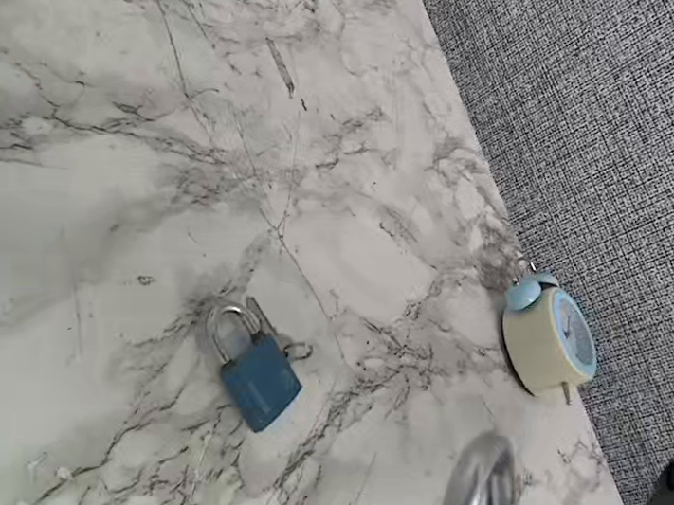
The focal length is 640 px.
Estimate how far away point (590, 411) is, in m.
0.72
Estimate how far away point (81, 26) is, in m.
0.34
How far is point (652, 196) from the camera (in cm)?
67.6
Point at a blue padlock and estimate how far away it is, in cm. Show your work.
Pixel: (262, 385)
Edge pixels: (221, 376), (283, 348)
Span in pixels = √((283 - 221)² + (376 - 348)²) = 68 px
Physical span ≈ 3.6 cm
Depth = focal length × physical span / span in pixels = 640 × 3.6 / 68 = 33.9 cm
